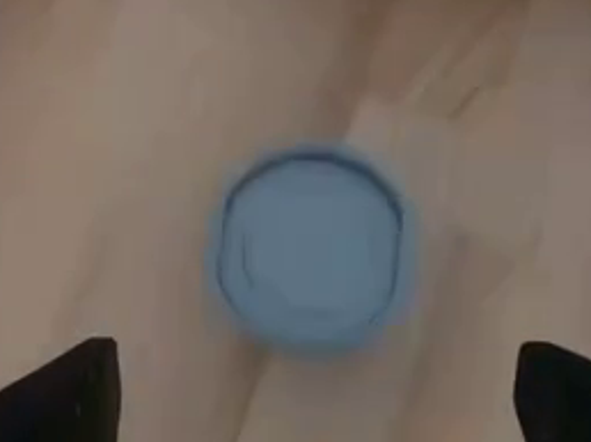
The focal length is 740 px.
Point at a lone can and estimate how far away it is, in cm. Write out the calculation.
Position in the image: (310, 248)
Edges: (285, 348), (343, 155)
Apparent size = √((343 − 285)² + (348 − 155)²) = 202 px
Physical size ≈ 6.3 cm
Depth = focal length × physical size / apparent size = 740 × 6.3 / 202 = 23.1 cm
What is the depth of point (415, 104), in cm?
26.3
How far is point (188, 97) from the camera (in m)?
0.265
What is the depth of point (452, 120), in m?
0.261
